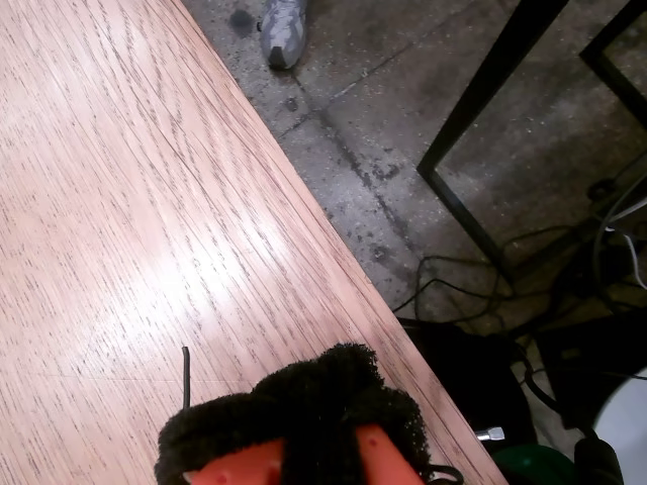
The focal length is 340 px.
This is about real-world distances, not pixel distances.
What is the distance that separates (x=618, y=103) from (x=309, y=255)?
85.1 cm

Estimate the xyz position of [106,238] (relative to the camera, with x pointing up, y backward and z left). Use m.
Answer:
(0.001, -0.095, 0.052)

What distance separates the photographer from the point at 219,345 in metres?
0.09

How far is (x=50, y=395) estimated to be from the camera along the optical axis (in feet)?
0.30

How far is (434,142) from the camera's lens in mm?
540

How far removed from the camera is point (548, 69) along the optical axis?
648 mm

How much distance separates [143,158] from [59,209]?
0.092ft

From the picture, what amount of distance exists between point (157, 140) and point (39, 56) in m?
0.05

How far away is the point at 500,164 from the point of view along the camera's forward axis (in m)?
0.65

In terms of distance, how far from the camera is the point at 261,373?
0.09 m

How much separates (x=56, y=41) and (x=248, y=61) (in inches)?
27.35

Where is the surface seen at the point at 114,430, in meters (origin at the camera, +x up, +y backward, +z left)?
(-0.049, -0.089, 0.047)

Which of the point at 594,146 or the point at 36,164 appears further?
the point at 594,146

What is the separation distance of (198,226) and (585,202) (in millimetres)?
783

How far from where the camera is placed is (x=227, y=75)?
0.10 metres

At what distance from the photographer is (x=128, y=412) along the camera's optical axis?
0.09 meters

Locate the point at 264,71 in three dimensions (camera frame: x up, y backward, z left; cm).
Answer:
(35.5, -71.6, 6.4)

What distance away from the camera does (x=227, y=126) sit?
95 millimetres

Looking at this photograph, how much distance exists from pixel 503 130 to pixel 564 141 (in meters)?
0.11

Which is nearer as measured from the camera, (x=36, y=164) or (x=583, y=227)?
(x=36, y=164)

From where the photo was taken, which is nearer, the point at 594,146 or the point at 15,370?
the point at 15,370
